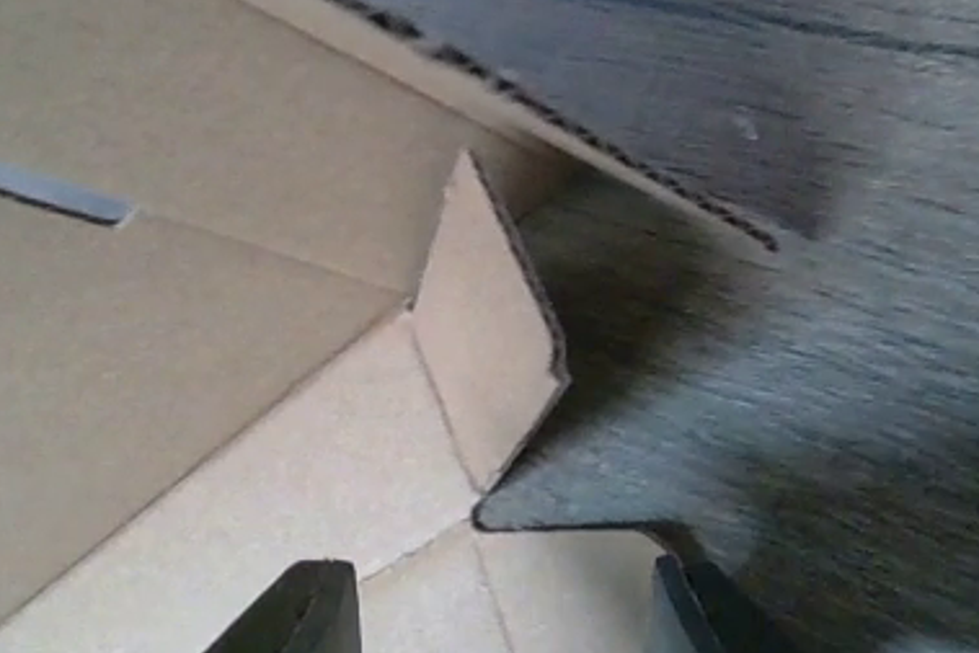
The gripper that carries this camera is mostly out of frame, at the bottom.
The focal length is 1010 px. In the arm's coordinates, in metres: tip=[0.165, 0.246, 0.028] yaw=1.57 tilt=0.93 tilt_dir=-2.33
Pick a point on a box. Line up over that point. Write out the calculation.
Box: at (104, 292)
Spot straight below the gripper: (624, 599)
Offset right in the image: about -0.042 m
Offset up in the image: about 0.033 m
Image right, in the arm's axes = (cos(yaw), sin(yaw)) = (cos(1.57), sin(1.57)) = (0.001, 1.000)
Image up, in the arm's axes = (-sin(yaw), cos(yaw)) = (-1.000, 0.001)
Move = offset right * image right + offset up * image up = -0.042 * (0.001, 1.000) + 0.033 * (-1.000, 0.001) = (-0.033, -0.042) m
New position = tip + move = (0.165, 0.246) + (-0.033, -0.042) = (0.132, 0.204) m
Length of the move = sqrt((-0.033)^2 + (-0.042)^2) = 0.053 m
Lined up already (within 0.02 m)? 0.053 >= 0.02, so no
